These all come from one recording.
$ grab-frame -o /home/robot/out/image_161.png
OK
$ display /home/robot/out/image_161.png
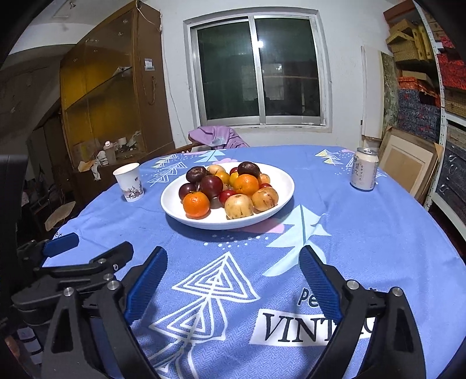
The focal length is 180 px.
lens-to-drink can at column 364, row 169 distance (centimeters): 31.3
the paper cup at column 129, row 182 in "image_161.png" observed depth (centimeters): 37.6
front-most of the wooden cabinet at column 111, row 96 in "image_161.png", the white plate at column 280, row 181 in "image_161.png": white plate
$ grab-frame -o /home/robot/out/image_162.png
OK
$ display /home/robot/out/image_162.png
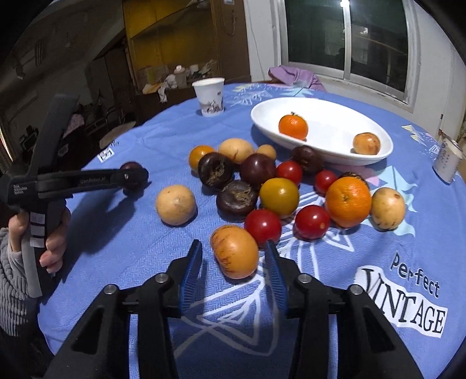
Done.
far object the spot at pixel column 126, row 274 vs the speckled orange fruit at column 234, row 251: spot at pixel column 126, row 274
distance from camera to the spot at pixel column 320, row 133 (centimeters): 27.5
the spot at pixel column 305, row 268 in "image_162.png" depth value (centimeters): 13.1
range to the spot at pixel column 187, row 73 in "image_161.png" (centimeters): 120.8
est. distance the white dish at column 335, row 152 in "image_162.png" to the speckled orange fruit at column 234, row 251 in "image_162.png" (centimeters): 15.4
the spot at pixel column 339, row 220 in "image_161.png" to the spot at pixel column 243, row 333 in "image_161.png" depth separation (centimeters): 14.2
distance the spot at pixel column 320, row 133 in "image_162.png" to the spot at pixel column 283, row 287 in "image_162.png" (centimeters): 28.4
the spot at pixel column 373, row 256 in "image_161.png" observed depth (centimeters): 18.3
